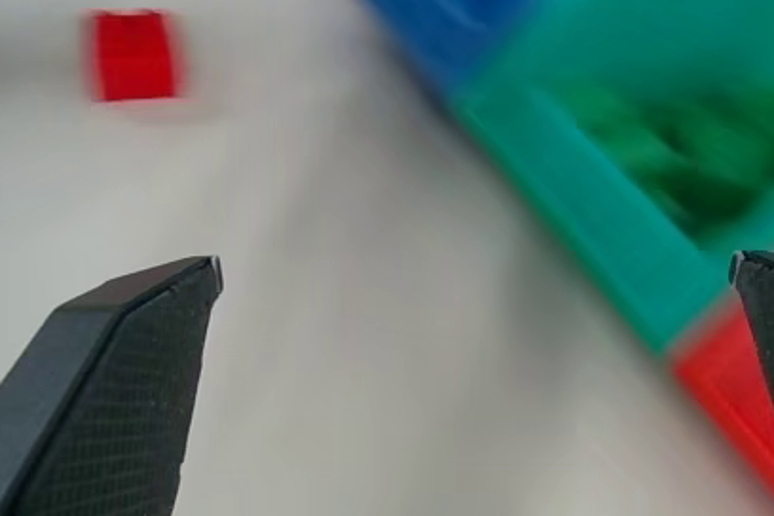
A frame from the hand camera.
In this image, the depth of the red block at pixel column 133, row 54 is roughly 27.4 cm.
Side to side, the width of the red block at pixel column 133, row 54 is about 3.0 cm.
